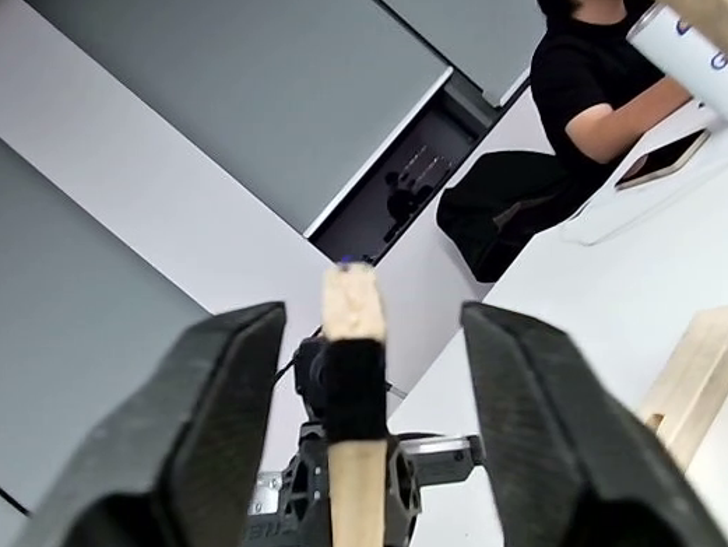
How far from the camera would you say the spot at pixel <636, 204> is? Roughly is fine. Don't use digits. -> fifty-eight centimetres
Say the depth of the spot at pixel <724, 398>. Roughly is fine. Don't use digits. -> twenty-six centimetres
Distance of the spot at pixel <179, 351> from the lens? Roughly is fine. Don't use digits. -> seven centimetres
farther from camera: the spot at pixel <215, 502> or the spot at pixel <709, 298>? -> the spot at pixel <709, 298>
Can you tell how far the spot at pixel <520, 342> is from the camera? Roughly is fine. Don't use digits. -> seven centimetres
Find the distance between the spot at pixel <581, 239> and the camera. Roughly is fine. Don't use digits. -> sixty-five centimetres
